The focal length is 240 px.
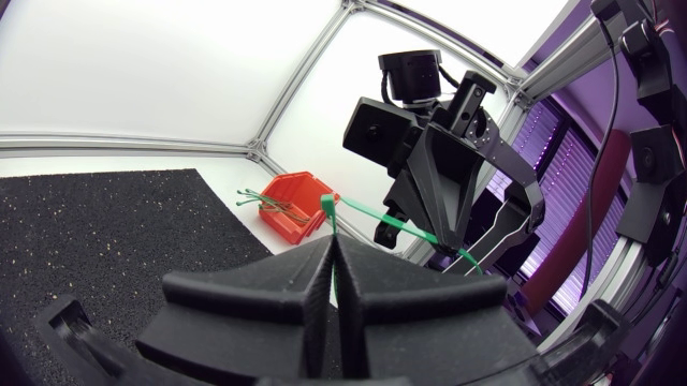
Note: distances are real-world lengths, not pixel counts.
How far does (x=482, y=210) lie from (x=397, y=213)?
68.57 inches

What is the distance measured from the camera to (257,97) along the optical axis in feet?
2.668

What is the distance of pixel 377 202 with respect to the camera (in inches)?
32.39

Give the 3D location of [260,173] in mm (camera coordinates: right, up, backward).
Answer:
(-270, 6, -872)

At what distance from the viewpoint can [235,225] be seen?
1.672ft

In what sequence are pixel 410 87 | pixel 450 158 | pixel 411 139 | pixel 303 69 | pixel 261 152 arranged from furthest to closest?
pixel 261 152, pixel 303 69, pixel 410 87, pixel 411 139, pixel 450 158

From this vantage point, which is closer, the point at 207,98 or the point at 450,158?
the point at 450,158

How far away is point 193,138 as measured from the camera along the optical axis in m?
0.679

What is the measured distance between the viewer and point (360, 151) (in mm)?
203

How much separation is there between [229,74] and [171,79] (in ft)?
0.645

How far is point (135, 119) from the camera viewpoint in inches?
17.92

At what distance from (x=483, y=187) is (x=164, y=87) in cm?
95.8

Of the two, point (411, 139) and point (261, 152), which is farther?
point (261, 152)

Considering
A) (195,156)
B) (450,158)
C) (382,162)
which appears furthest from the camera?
(195,156)

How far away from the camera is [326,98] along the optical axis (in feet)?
2.847

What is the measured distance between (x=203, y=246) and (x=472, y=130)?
0.462 m

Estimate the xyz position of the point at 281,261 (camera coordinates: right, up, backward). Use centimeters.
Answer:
(-1.5, -2.4, -6.5)

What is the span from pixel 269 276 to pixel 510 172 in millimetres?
364

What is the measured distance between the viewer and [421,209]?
13.0 cm

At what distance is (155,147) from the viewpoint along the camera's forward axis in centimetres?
51.6

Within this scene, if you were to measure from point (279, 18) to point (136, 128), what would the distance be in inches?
20.96

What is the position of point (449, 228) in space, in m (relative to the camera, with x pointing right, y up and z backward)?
(0.056, -0.026, -0.107)

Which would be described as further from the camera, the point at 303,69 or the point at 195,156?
the point at 303,69
